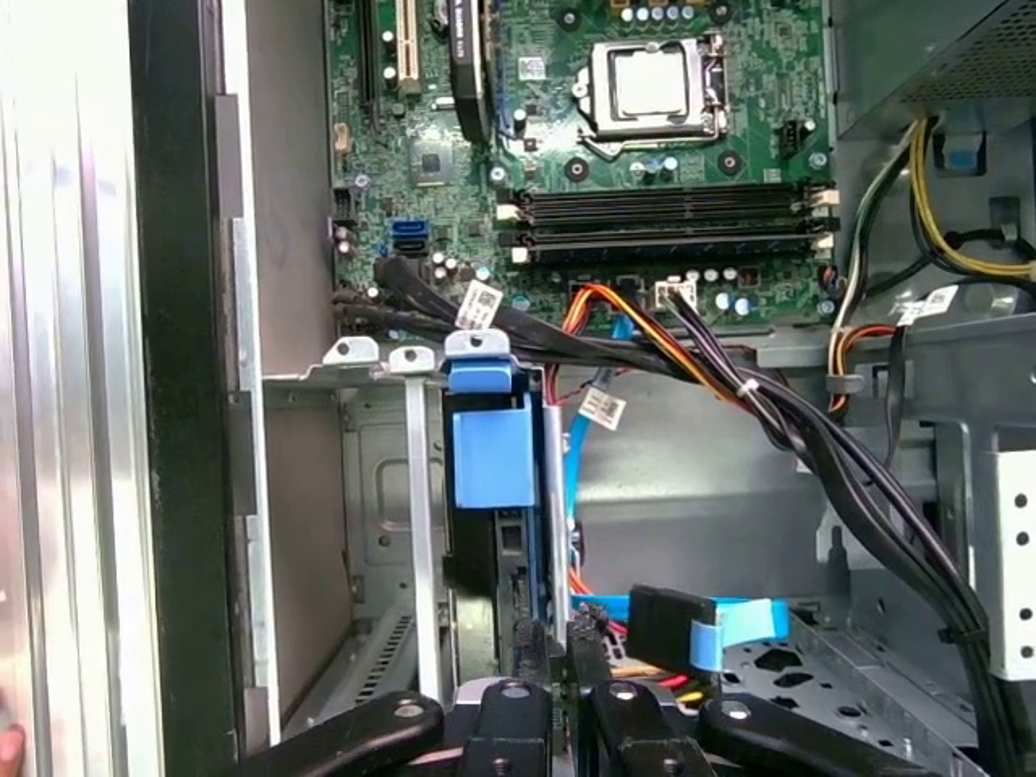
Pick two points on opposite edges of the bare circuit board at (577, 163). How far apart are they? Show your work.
True size ≈ 24.3 cm
Edge pixels: (334, 163), (829, 163)
Size in the image = 829 − 334 = 495 px
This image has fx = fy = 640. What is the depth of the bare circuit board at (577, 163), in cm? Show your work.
Distance from the camera = focal length × true size ÷ size in the image = 640 × 24.3 ÷ 495 = 31.4 cm
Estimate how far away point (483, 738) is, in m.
0.096
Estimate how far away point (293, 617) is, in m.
0.231
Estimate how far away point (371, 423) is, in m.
0.327
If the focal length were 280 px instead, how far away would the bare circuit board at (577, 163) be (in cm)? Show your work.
Distance from the camera = focal length × true size ÷ size in the image = 280 × 24.3 ÷ 495 = 13.7 cm
